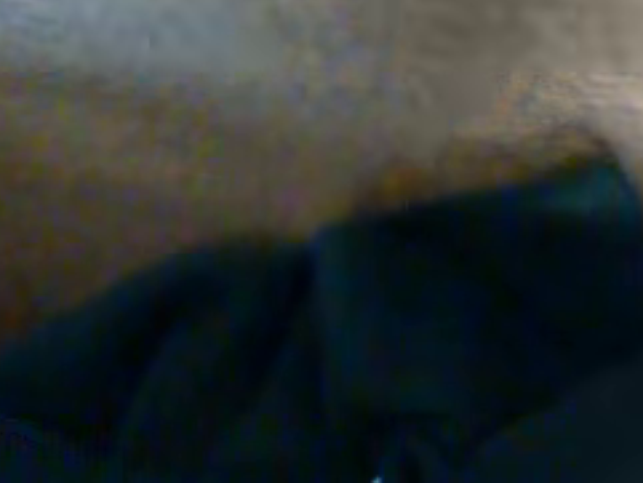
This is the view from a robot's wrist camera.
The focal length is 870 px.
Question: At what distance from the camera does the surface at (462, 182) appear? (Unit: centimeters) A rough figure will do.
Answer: That's 10 centimeters.

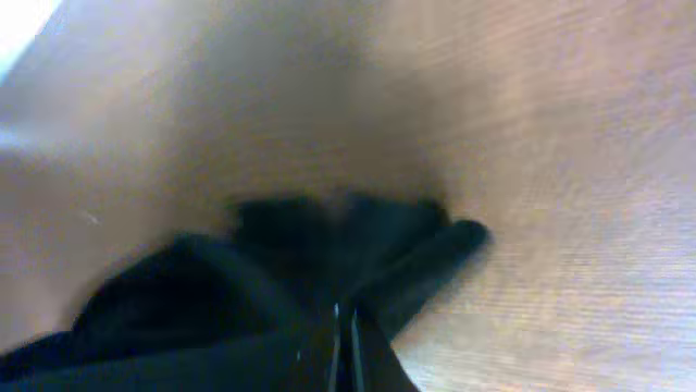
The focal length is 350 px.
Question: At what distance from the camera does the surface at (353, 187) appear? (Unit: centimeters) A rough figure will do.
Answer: That's 17 centimeters.

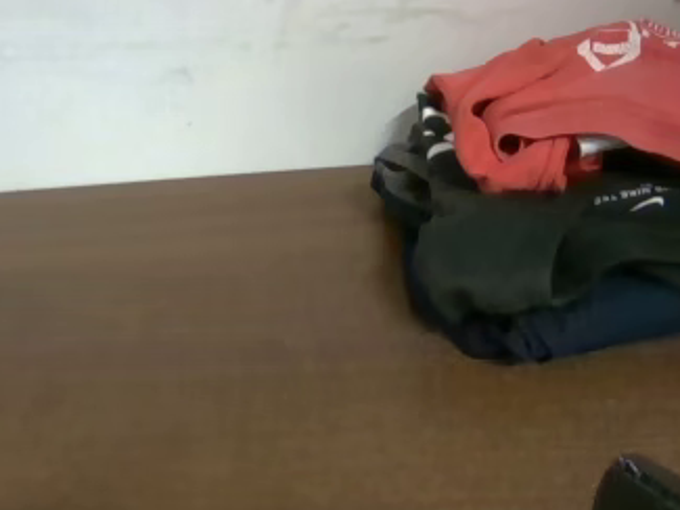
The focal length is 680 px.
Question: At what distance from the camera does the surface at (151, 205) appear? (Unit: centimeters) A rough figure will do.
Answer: That's 58 centimeters.

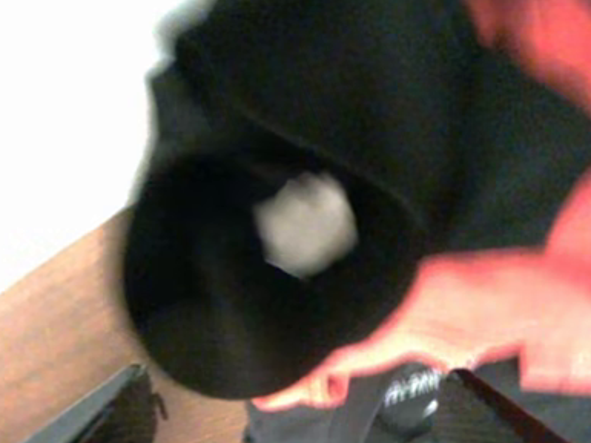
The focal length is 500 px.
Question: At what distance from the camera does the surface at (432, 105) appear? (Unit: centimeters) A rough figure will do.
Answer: That's 18 centimeters.

